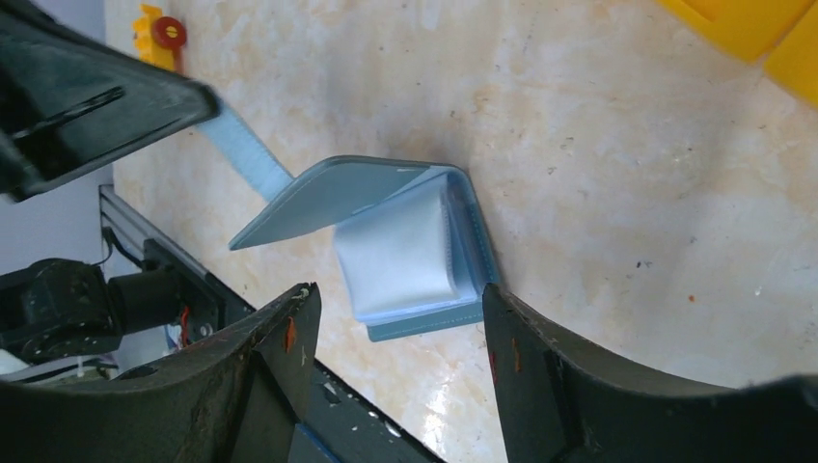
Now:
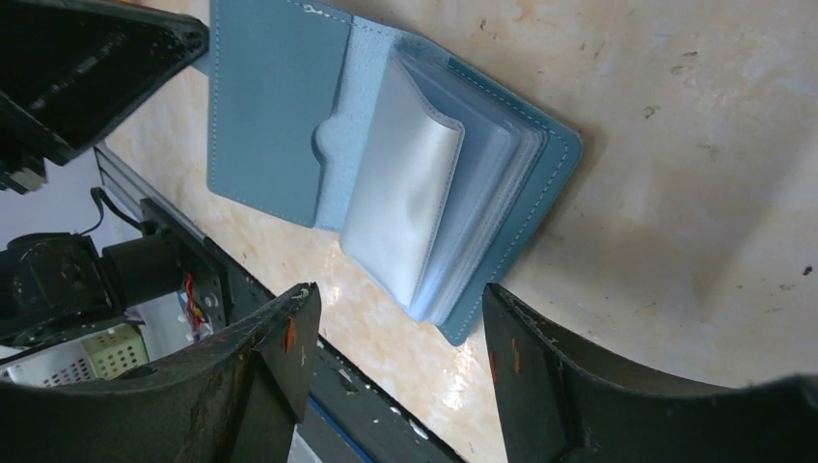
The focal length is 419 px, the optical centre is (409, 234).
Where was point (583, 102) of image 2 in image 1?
[513, 164]
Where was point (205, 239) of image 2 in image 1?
[207, 275]
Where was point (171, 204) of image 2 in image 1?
[175, 245]
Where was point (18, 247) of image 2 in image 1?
[37, 266]
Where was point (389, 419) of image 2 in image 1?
[367, 424]
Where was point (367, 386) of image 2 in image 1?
[349, 395]
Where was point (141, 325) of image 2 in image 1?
[112, 369]
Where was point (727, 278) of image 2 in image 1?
[600, 273]
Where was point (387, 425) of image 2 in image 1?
[364, 431]
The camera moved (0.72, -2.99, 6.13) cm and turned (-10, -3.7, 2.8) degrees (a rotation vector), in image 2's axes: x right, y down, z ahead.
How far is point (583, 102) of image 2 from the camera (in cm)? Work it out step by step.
Match in image 1: (513, 164)
Lens distortion: small
Corrected for the turn = (513, 164) rotated by (10, 3.7, -2.8) degrees = (542, 77)
Disparity in x = 542 - 583 = -41 px
Pixels from centre = 542 - 409 = 133 px
Depth = (focal length · move right - pixels from centre · move ahead) / disparity = (419 · 0.72 - 133 · 6.13) / (-41) = (301.68 - 815.29) / (-41) = -513.61 / (-41) = 12.5 cm
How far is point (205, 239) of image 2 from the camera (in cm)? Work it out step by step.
Match in image 1: (207, 275)
Lens distortion: small
Corrected for the turn = (207, 275) rotated by (10, 3.7, -2.8) degrees = (240, 210)
Disparity in x = 240 - 205 = 35 px
Pixels from centre = 240 - 409 = -169 px
Depth = (focal length · move right - pixels from centre · move ahead) / disparity = (419 · 0.72 - (-169) · 6.13) / 35 = (301.68 - (-1035.97)) / 35 = 1337.65 / 35 = 38.2 cm
